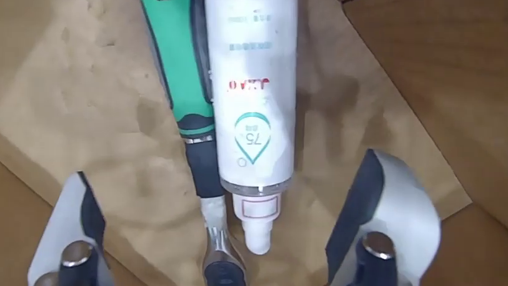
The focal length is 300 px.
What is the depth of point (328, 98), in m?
0.164
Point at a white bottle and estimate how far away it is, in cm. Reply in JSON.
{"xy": [251, 15], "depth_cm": 12.2}
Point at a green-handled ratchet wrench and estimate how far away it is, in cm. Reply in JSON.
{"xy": [173, 5], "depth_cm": 13.3}
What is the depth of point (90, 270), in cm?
7.8
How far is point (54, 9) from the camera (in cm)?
15.8
